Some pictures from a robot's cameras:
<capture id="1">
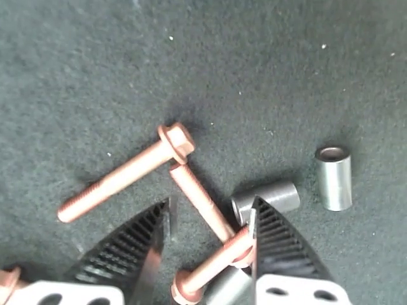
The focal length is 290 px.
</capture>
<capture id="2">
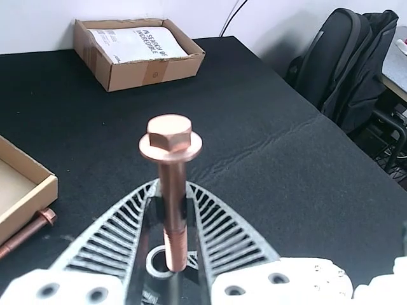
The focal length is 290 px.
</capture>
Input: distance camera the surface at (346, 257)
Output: 39.5 centimetres
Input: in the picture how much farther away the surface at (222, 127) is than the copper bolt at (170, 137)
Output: 38.1 centimetres
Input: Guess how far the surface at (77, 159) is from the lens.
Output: 33.4 centimetres
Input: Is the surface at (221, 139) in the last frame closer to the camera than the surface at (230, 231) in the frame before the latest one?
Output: no
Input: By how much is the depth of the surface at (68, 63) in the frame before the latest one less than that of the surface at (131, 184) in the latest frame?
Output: 20.3 centimetres
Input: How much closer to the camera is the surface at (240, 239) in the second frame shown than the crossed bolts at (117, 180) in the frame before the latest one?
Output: 6.8 centimetres
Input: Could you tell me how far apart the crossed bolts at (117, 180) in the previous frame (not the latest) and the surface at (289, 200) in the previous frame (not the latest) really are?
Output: 10.6 centimetres
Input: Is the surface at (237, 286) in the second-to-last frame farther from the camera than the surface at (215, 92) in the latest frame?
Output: no
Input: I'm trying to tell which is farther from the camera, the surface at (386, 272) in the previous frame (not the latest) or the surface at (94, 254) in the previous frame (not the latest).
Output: the surface at (386, 272) in the previous frame (not the latest)
